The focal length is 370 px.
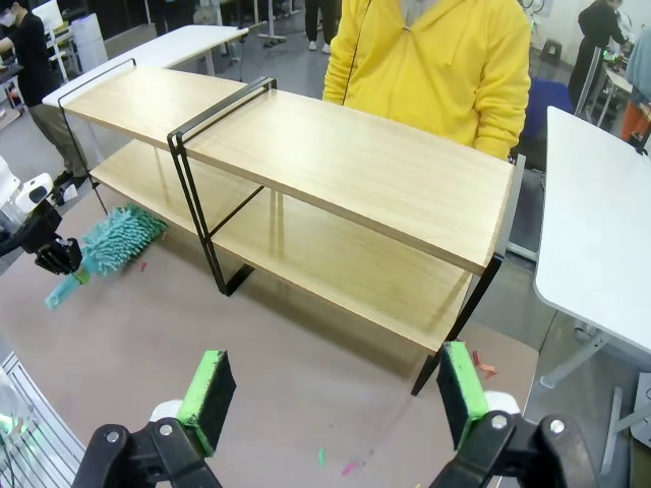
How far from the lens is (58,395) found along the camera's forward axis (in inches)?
21.00

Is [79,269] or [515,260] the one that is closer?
[79,269]

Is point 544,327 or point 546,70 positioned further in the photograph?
point 546,70

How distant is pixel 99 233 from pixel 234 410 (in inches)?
17.86

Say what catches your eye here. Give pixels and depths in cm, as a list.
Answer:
- shelves (336, 153): 43.5 cm

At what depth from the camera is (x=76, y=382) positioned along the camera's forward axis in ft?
1.832

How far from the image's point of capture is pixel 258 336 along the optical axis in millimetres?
650

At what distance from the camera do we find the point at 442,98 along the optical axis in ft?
2.131

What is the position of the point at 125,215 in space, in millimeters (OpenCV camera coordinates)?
(-435, -79, 715)

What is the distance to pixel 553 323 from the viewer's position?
1413 millimetres

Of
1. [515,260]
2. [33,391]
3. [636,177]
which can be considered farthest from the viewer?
[515,260]

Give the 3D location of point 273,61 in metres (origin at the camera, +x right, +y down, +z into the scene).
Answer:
(-0.542, -1.941, 3.396)

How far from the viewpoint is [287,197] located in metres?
0.655

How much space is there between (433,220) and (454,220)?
0.022 m

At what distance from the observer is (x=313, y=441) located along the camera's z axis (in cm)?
52.7

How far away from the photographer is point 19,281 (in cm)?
70.2

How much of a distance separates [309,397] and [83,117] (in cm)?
64.9

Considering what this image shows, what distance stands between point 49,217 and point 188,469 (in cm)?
60.7
